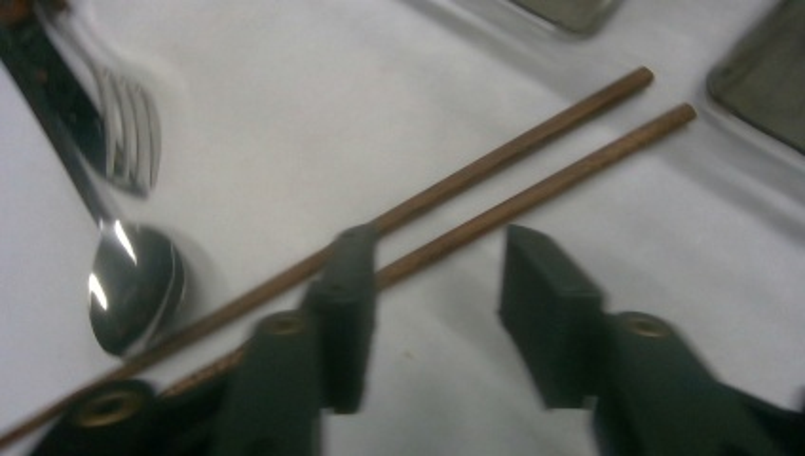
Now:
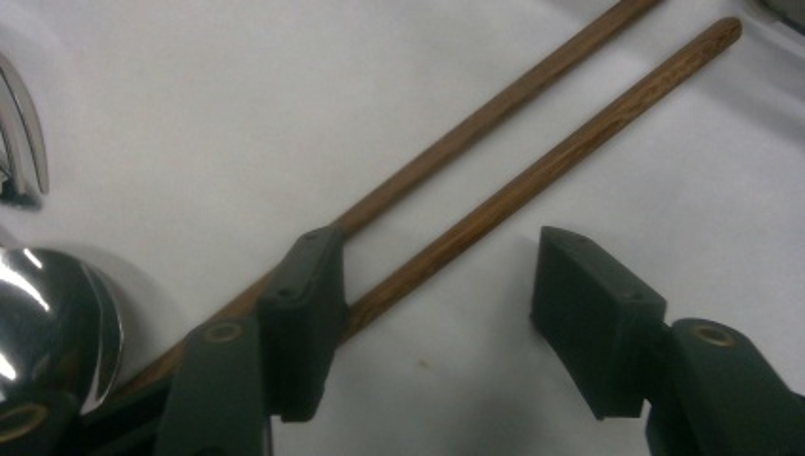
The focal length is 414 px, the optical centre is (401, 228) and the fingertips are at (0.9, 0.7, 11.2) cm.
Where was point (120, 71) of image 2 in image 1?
[222, 109]
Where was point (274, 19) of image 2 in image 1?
[335, 83]
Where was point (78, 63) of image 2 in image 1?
[195, 102]
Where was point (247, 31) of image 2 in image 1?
[315, 89]
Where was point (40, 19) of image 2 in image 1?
[178, 71]
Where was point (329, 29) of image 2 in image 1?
[373, 93]
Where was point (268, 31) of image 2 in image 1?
[330, 90]
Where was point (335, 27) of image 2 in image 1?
[378, 92]
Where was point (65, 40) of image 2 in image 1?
[190, 86]
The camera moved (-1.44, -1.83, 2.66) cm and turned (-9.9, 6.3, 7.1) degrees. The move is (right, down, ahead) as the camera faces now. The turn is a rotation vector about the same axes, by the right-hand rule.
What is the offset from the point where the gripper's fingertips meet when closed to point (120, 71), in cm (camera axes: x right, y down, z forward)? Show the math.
In image 1: (222, 109)
Lens distortion: small
Without the rotation = (222, 109) rotated by (9.9, -6.3, -7.1) degrees = (130, 47)
Disparity in y = 47 − 71 = -24 px
Pixels from centre = 47 − 228 = -181 px
Depth = (focal length × move down − pixels from centre × move ahead) ÷ disparity = (414 × (-1.83) − (-181) × 2.66) ÷ (-24) = (-757.62 − (-481.46)) ÷ (-24) = -276.16 ÷ (-24) = 11.5 cm
Right of the camera = (x − centre x) × depth ÷ focal length = (120 − 401) × 11.5 ÷ 414 = -7.8 cm
Down from the camera = (y − centre y) × depth ÷ focal length = (71 − 228) × 11.5 ÷ 414 = -4.4 cm
From the fingertips = (right, down, depth) − fingertips = (-7.8, -4.4, 11.5) − (0.9, 0.7, 11.2) = (-8.7, -5.1, 0.3) cm
Between the fingers? no
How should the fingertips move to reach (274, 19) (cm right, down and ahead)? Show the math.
In image 1: (335, 83)
Lens distortion: small
Without the rotation = (335, 83) rotated by (9.9, -6.3, -7.1) degrees = (256, 5)
Disparity in x = 256 − 274 = -18 px
Pixels from centre = 256 − 401 = -145 px
Depth = (focal length × move right − pixels from centre × move ahead) ÷ disparity = (414 × (-1.44) − (-145) × 2.66) ÷ (-18) = (-596.16 − (-385.7)) ÷ (-18) = -210.46 ÷ (-18) = 11.7 cm
Right of the camera = (x − centre x) × depth ÷ focal length = (274 − 401) × 11.7 ÷ 414 = -3.6 cm
Down from the camera = (y − centre y) × depth ÷ focal length = (19 − 228) × 11.7 ÷ 414 = -5.9 cm
From the fingertips = (right, down, depth) − fingertips = (-3.6, -5.9, 11.7) − (0.9, 0.7, 11.2) = (-4.5, -6.6, 0.5) cm
Between the fingers? no
